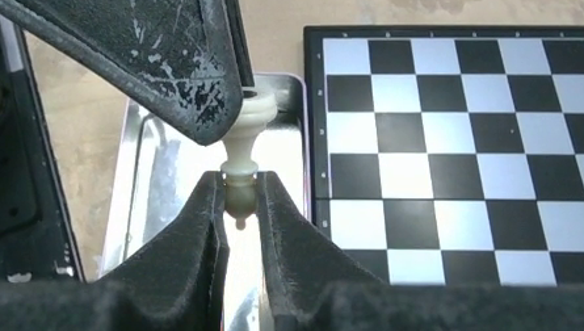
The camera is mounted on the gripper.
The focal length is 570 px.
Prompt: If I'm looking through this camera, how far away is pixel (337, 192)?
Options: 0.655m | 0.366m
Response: 0.366m

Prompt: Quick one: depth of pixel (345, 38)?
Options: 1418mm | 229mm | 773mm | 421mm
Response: 421mm

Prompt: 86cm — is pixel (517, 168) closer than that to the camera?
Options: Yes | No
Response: Yes

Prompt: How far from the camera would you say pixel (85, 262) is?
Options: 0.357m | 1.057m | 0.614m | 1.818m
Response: 0.357m

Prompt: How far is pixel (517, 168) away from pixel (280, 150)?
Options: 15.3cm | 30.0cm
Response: 15.3cm

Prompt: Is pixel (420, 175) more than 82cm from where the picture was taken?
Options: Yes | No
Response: No

